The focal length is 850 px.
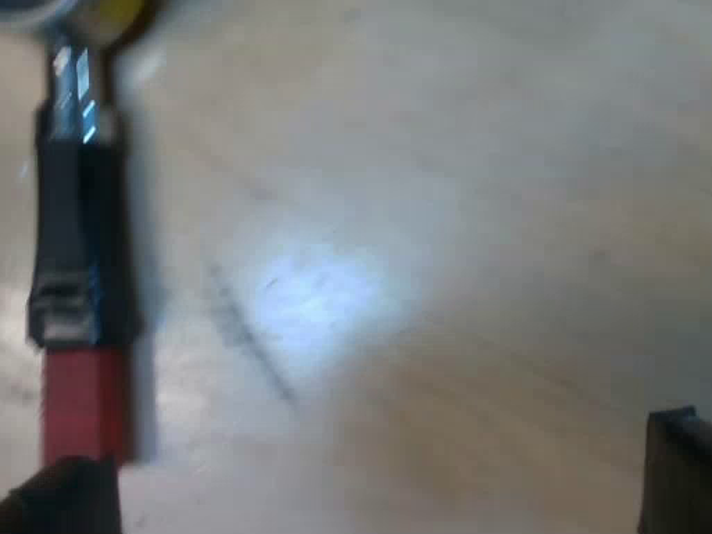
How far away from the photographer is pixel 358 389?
0.292 meters

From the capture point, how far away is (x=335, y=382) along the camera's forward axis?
293mm

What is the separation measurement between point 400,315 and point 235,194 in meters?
0.072

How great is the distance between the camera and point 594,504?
0.928 feet

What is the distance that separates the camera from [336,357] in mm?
293

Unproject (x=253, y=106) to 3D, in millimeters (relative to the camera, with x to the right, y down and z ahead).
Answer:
(-36, -56, 298)

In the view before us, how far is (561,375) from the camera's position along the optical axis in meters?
0.285

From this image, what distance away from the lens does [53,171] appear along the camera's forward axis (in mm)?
282

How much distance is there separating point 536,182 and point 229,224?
0.349 feet

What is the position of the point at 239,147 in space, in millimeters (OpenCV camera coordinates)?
(-41, -42, 298)

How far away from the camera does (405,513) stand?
289 mm

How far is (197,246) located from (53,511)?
8.39 inches

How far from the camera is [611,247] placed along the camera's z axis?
11.20 inches

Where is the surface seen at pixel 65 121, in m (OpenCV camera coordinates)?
(-0.096, -0.048, 0.284)

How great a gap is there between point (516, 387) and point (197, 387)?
0.364 feet

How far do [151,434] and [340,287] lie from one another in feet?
0.279

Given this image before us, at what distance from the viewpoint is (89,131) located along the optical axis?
287mm

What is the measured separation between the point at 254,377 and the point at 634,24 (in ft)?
0.573
